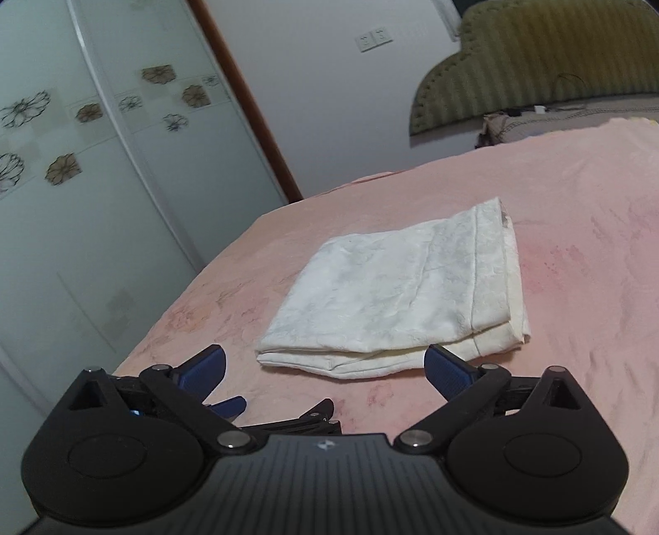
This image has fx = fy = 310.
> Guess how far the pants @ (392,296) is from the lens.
It's about 12.9 inches away.
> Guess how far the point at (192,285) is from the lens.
It's about 26.3 inches away.
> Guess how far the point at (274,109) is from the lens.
It's about 61.1 inches away.
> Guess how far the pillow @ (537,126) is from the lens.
It's about 34.4 inches away.
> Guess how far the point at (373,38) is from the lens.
It's about 46.9 inches away.
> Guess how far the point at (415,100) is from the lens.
It's about 50.6 inches away.
